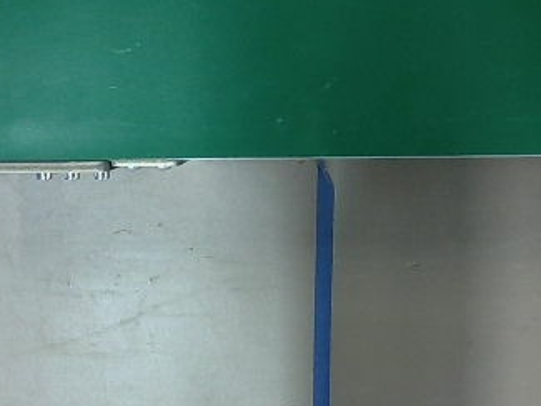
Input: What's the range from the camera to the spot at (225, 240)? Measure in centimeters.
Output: 45.5 centimeters
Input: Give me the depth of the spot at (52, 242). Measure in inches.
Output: 18.0 inches
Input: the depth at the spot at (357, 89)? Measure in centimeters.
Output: 37.3 centimeters
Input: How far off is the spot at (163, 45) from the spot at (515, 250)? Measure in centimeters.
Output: 23.5 centimeters
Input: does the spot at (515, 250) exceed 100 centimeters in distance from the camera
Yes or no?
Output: No
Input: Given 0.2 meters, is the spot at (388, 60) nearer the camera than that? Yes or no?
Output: No
